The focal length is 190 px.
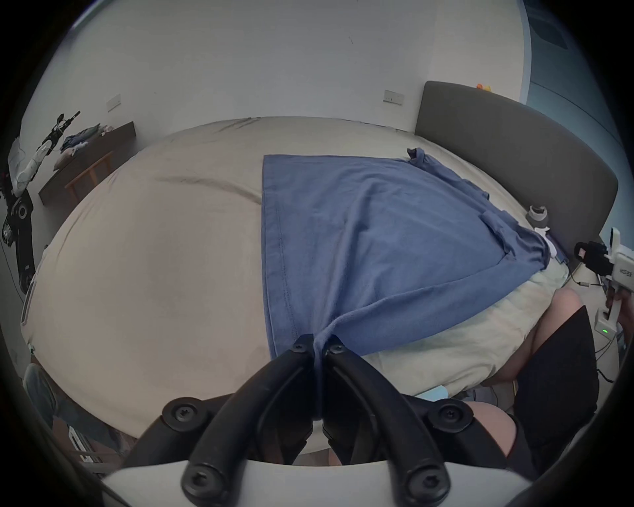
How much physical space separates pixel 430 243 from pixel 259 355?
0.775ft

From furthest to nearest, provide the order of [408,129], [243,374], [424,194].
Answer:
1. [408,129]
2. [424,194]
3. [243,374]

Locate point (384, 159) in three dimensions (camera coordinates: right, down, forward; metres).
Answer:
(0.197, -0.279, 0.485)

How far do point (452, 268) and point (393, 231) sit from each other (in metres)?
0.090

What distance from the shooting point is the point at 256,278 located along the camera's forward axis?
0.628ft

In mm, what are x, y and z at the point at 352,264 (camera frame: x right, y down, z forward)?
(36, 10, 190)

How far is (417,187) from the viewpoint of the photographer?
1.202 feet

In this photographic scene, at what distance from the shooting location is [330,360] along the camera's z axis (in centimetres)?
7.8

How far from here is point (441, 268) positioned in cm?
18.9

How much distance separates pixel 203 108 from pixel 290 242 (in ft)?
4.498

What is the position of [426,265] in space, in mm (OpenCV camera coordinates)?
(124, 12, 192)

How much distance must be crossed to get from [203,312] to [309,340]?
12.3 centimetres

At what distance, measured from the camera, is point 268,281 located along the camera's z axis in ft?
0.602

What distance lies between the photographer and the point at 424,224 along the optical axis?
251 millimetres

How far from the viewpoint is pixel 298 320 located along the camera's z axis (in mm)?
154

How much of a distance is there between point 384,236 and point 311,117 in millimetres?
1203

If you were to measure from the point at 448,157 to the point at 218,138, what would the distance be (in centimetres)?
113.6

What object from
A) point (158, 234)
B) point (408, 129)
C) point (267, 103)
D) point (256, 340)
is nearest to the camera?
point (256, 340)

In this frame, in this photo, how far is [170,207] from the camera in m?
0.273

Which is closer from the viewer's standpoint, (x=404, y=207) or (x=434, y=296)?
(x=434, y=296)

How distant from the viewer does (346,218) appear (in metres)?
0.249

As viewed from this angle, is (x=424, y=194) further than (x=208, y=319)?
Yes

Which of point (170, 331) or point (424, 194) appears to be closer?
point (170, 331)
